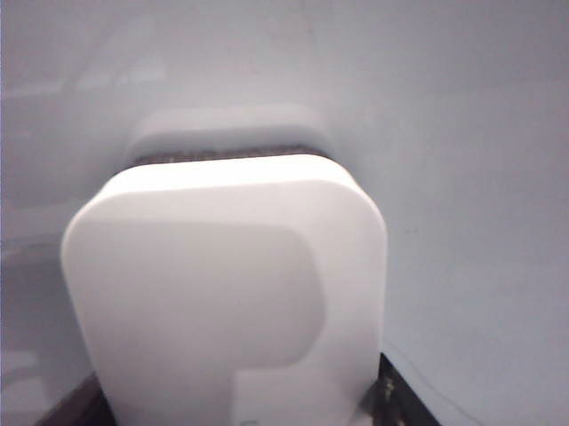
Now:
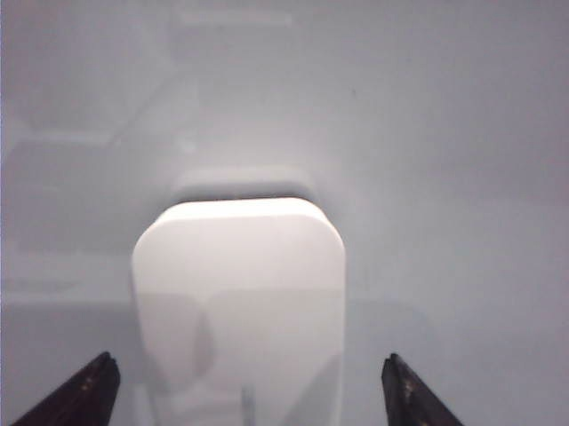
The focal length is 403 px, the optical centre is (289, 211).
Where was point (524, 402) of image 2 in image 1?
out of view
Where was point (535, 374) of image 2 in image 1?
out of view
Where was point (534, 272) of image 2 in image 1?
out of view
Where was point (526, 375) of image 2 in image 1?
out of view
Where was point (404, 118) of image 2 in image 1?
out of view
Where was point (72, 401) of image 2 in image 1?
on the gripper
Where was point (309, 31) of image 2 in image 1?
out of view
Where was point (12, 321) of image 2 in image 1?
out of view
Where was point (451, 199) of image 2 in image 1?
out of view
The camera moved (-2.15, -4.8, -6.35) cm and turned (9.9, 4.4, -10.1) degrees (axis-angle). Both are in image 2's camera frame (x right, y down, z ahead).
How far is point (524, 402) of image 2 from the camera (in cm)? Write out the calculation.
In image 1: out of view, so can't triangulate
Depth by eye ≈ 19.2 cm
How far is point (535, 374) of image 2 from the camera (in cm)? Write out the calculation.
In image 1: out of view, so can't triangulate
Depth by eye ≈ 18.6 cm
